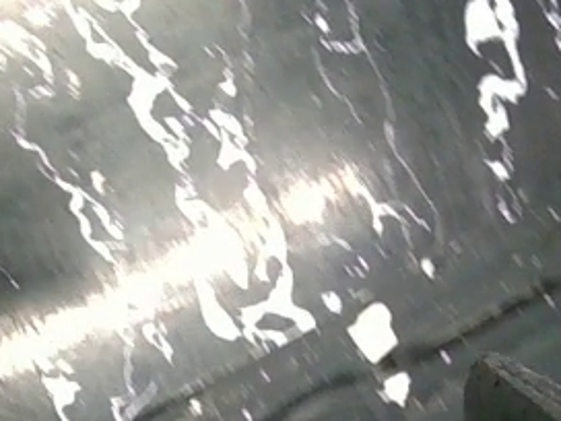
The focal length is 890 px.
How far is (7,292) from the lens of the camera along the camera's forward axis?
12.03 inches

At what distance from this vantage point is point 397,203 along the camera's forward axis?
360mm

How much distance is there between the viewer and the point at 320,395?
1.166ft

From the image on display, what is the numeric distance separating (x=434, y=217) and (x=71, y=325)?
0.151 m

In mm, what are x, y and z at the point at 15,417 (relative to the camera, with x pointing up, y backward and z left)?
(-74, -309, 95)

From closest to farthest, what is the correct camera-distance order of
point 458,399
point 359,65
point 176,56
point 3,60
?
point 3,60 < point 176,56 < point 359,65 < point 458,399

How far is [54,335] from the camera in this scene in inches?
12.31

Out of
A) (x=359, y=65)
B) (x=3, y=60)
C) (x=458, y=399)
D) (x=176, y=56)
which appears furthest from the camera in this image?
(x=458, y=399)

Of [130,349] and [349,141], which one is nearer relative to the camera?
[130,349]

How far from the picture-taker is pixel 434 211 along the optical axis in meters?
0.366

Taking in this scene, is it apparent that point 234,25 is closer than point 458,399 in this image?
Yes

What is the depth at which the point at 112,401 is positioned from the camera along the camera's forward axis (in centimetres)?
32.2

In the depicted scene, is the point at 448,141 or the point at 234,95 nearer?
the point at 234,95

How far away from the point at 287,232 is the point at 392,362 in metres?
0.073

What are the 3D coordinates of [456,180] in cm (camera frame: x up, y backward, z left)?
(1.2, -36.9, -7.0)

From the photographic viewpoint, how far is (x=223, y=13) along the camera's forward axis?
32.9 cm

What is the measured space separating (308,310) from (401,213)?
54 mm

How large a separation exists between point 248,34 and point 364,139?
0.061m

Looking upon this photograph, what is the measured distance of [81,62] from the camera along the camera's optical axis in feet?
1.020

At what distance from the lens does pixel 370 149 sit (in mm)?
354

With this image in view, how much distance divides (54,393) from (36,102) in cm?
10.4

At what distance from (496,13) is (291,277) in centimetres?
13.5

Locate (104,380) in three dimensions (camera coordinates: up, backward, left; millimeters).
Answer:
(-62, -320, 65)
